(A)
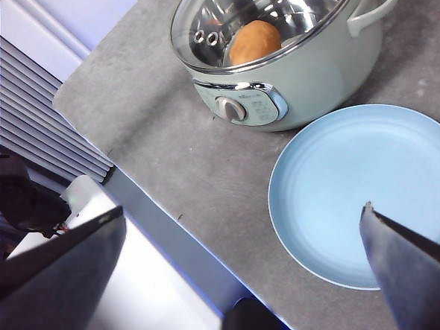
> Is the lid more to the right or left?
right
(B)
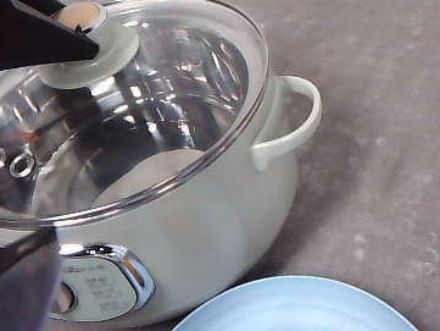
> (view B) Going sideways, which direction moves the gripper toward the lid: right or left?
left
